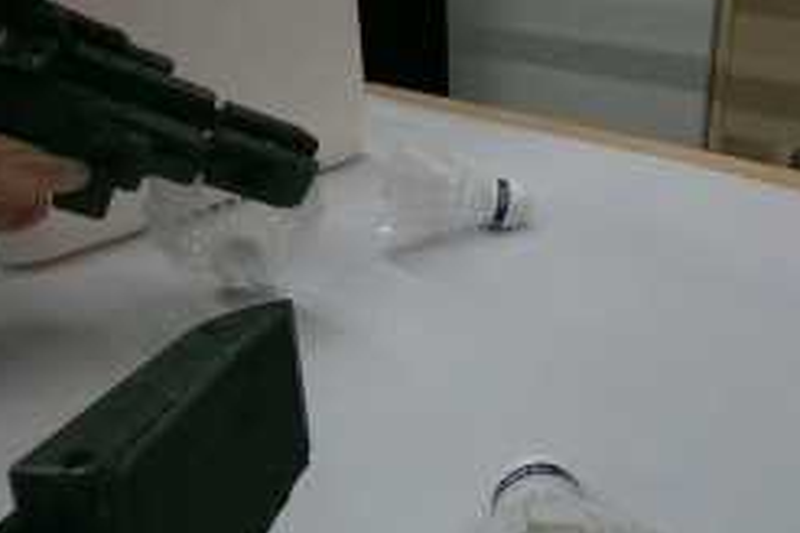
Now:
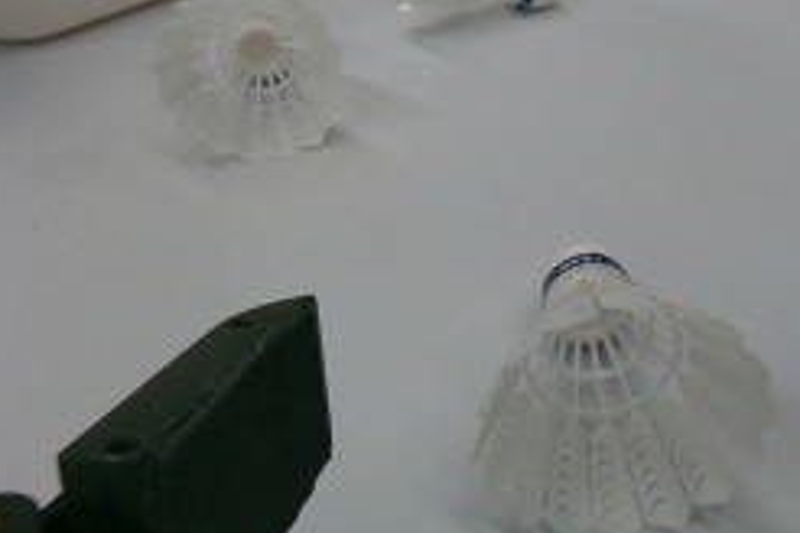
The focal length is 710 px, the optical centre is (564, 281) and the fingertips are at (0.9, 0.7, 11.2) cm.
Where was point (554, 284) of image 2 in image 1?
[503, 495]
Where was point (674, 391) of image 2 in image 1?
out of view
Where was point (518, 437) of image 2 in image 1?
out of view
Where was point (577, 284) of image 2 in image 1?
[522, 496]
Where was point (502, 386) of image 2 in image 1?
out of view
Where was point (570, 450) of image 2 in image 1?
out of view
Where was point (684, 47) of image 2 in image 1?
[647, 259]
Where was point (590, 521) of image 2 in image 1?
out of view
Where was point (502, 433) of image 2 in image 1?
out of view
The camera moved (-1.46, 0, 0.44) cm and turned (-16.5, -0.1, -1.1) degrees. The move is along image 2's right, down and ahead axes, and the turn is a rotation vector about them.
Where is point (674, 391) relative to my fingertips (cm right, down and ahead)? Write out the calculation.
Same point in image 1: out of view, so can't triangulate
Estimated depth ~ 17.8 cm
Right of the camera = (x - centre x) * depth / focal length = (674 - 564) * 17.8 / 710 = 2.8 cm
Down from the camera = (y - centre y) * depth / focal length = (391 - 281) * 17.8 / 710 = 2.8 cm
Offset = (right, down, depth) - fingertips = (2.8, 2.8, 17.8) - (0.9, 0.7, 11.2) = (1.9, 2.1, 6.6) cm
Between the fingers? no
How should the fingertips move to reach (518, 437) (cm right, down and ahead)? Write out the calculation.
Same point in image 1: out of view, so can't triangulate
Estimated depth ~ 16.8 cm
Right of the camera = (x - centre x) * depth / focal length = (518 - 564) * 16.8 / 710 = -1.1 cm
Down from the camera = (y - centre y) * depth / focal length = (437 - 281) * 16.8 / 710 = 3.7 cm
Offset = (right, down, depth) - fingertips = (-1.1, 3.7, 16.8) - (0.9, 0.7, 11.2) = (-2.0, 3.0, 5.6) cm
Between the fingers? no
